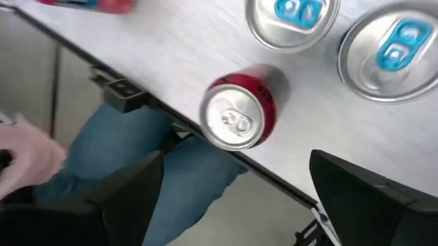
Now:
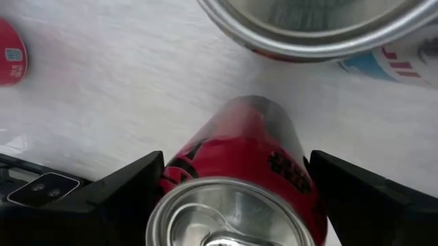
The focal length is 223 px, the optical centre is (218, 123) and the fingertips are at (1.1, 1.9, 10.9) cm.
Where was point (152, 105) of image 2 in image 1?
[205, 54]
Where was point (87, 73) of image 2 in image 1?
[171, 21]
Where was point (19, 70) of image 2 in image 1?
[128, 6]
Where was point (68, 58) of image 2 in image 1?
[162, 8]
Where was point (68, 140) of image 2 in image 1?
[142, 61]
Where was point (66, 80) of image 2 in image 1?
[156, 22]
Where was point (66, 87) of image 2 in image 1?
[153, 26]
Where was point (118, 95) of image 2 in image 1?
[186, 41]
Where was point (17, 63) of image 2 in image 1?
[130, 2]
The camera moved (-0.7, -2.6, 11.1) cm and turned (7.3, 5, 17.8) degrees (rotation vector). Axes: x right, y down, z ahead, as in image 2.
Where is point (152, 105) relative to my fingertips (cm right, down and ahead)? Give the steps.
Match in image 1: (205, 54)
Lens distortion: small
Corrected for the turn = (205, 54) rotated by (-7.3, -5, -17.8) degrees = (170, 93)
Disparity in x = 170 - 152 = 18 px
Pixels from centre = 170 - 218 = -48 px
Depth = (focal length · move right - pixels from centre · move ahead) / disparity = (223 · (-0.7) - (-48) · 11.1) / 18 = (-156.1 - (-532.8)) / 18 = 376.7 / 18 = 20.9 cm
Right of the camera = (x - centre x) · depth / focal length = (152 - 218) · 20.9 / 223 = -6.2 cm
Down from the camera = (y - centre y) · depth / focal length = (105 - 123) · 20.9 / 223 = -1.7 cm
From the fingertips = (right, down, depth) - fingertips = (-6.2, -1.7, 20.9) - (1.1, 1.9, 10.9) = (-7.3, -3.6, 10.0) cm
Between the fingers? no
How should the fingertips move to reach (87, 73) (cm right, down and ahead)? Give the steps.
Match in image 1: (171, 21)
Lens distortion: small
Corrected for the turn = (171, 21) rotated by (-7.3, -5, -17.8) degrees = (129, 72)
Disparity in x = 129 - 87 = 42 px
Pixels from centre = 129 - 218 = -89 px
Depth = (focal length · move right - pixels from centre · move ahead) / disparity = (223 · (-0.7) - (-89) · 11.1) / 42 = (-156.1 - (-987.9)) / 42 = 831.8 / 42 = 19.8 cm
Right of the camera ≈ -11.8 cm
Down from the camera ≈ -4.5 cm
From the fingertips = (right, down, depth) - fingertips = (-11.8, -4.5, 19.8) - (1.1, 1.9, 10.9) = (-12.9, -6.4, 8.9) cm
Between the fingers? no
